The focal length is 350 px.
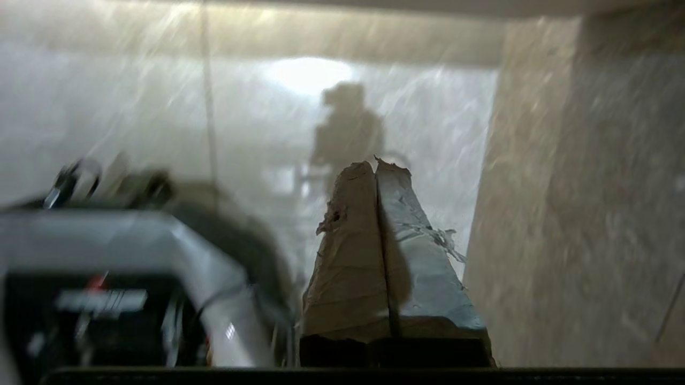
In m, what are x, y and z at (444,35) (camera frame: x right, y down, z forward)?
(0.184, -0.290, 0.628)

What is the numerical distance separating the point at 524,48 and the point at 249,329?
0.65m

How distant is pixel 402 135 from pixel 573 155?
31.7 cm

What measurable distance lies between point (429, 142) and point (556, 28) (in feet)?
0.96

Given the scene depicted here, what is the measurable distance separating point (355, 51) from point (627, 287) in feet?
1.76

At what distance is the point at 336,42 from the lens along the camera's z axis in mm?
624

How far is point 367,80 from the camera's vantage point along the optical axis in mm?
655

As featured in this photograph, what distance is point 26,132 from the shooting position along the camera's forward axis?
0.63 m

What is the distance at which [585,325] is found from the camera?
0.43 m

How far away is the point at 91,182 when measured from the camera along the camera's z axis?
2.019 ft

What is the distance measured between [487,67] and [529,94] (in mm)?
134

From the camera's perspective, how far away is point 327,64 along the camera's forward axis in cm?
63.8

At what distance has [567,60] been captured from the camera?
1.491 feet

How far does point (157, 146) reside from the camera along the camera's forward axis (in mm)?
663

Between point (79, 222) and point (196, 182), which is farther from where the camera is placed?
point (196, 182)

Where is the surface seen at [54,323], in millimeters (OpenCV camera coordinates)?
(-483, 218, 559)

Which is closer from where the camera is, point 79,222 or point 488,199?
point 79,222

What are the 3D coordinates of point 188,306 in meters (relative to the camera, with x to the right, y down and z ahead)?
(-0.265, 0.194, 0.576)

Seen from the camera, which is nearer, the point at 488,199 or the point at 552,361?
the point at 552,361

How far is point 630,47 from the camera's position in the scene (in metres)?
0.36

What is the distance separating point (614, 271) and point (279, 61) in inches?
23.44
